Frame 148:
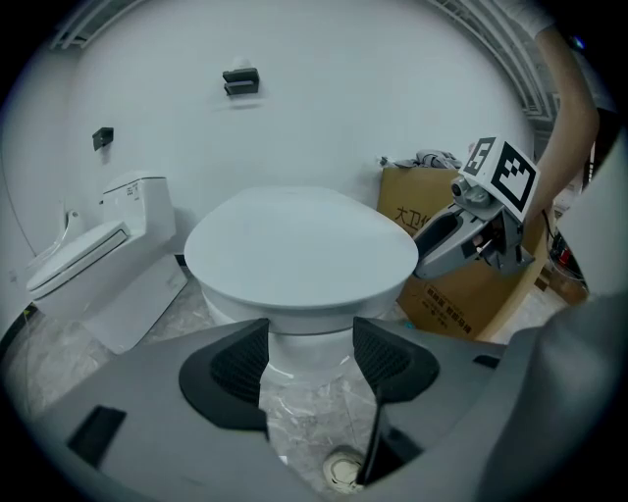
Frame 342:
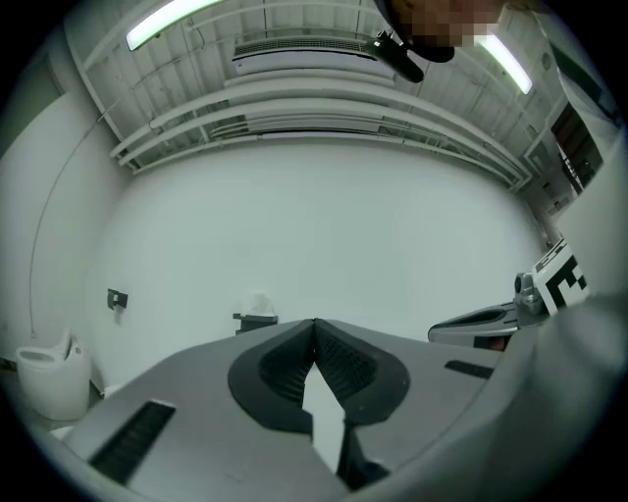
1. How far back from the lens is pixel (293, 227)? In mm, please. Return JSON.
{"answer_mm": 796}
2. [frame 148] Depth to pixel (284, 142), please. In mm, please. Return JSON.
{"answer_mm": 667}
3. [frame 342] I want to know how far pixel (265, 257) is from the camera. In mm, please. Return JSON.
{"answer_mm": 725}
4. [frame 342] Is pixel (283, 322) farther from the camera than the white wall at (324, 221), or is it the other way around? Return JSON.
{"answer": "white wall at (324, 221)"}
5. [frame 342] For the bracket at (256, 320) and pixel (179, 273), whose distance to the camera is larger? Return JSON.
{"answer": "pixel (179, 273)"}
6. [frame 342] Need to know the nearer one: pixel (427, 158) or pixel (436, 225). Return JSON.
{"answer": "pixel (436, 225)"}
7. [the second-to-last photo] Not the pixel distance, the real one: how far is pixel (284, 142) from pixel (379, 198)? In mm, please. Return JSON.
{"answer_mm": 642}
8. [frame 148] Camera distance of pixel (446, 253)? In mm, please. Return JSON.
{"answer_mm": 123}
